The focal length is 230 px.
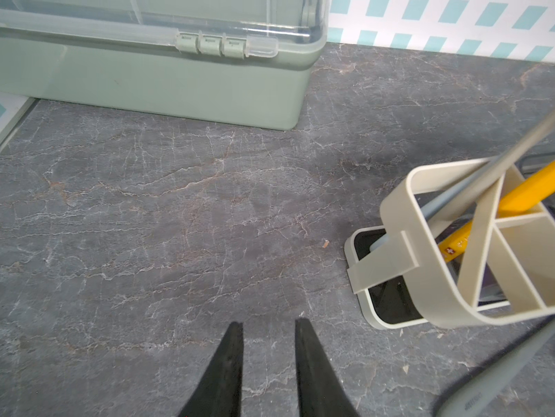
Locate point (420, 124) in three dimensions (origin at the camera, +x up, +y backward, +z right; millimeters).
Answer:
(105, -317, 191)

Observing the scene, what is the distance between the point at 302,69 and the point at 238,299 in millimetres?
200

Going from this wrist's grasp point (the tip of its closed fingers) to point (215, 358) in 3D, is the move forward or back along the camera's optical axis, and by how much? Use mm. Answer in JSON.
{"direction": "back", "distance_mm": 23}

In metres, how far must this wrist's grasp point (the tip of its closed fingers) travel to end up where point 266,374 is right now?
0.117

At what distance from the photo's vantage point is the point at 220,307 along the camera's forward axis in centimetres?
20.5

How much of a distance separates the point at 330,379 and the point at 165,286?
185mm

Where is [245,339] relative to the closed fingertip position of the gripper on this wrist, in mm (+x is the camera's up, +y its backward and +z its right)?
(-54, -100, -23)

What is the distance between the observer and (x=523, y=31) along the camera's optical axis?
1.310 ft

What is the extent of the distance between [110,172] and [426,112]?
411 mm

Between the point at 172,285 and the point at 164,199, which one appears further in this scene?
the point at 164,199

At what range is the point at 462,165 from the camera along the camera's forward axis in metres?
0.144

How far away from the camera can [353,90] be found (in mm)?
338

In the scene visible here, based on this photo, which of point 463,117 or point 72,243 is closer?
point 72,243

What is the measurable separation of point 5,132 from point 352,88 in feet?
1.498

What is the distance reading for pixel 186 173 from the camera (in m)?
0.261

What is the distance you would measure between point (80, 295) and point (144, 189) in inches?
4.23

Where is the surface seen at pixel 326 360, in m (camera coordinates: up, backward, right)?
(-0.044, -0.074, 0.015)

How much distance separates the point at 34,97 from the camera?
290mm

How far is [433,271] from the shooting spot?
122 mm

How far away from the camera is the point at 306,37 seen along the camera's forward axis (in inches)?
7.43

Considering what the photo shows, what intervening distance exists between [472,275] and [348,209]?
0.138 meters

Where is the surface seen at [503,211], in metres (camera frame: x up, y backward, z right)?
(-0.001, -0.150, 0.139)

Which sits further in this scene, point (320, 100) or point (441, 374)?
point (320, 100)

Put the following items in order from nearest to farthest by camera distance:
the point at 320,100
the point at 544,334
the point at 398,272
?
the point at 398,272 < the point at 544,334 < the point at 320,100

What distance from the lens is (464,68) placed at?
377 mm

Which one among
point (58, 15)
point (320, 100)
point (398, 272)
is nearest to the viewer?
point (398, 272)

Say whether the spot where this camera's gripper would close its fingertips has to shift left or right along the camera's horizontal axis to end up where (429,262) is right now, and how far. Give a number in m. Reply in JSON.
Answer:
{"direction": "right", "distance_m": 0.082}
